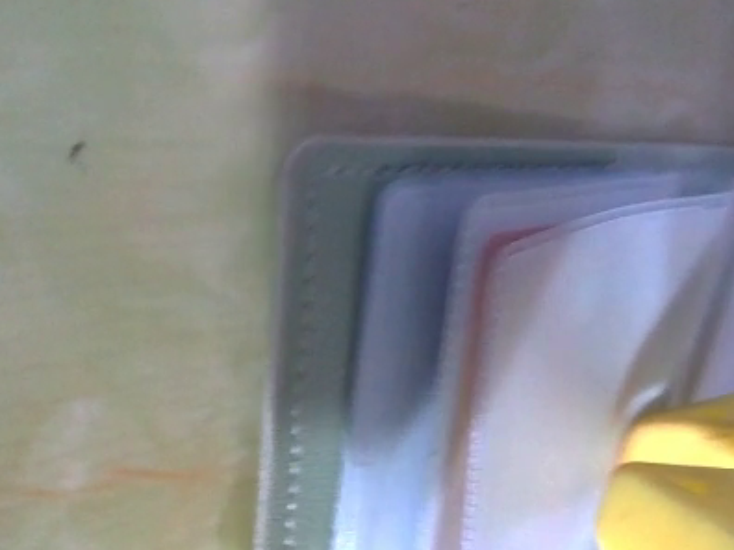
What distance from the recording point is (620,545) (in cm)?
11.8

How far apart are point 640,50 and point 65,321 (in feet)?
0.304

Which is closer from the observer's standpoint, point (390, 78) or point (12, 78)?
point (12, 78)

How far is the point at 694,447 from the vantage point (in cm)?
13.0

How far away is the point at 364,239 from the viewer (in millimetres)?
96

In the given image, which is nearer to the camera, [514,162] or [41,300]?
[41,300]

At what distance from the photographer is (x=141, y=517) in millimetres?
90

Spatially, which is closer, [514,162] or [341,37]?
[341,37]

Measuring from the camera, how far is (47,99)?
72 mm

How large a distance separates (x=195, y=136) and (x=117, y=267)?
0.055ft

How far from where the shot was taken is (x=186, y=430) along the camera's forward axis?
0.090 metres

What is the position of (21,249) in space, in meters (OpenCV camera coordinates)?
(-0.035, -0.003, 0.074)

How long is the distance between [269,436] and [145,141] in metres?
0.042

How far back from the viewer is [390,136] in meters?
0.095

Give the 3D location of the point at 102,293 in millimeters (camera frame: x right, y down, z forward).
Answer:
(-29, 2, 80)

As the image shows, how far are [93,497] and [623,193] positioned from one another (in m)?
0.087

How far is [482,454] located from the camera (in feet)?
0.329

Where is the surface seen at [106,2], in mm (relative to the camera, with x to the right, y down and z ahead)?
(-25, -26, 72)

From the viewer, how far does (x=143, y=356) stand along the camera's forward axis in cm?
8.4

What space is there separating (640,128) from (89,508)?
0.100 meters
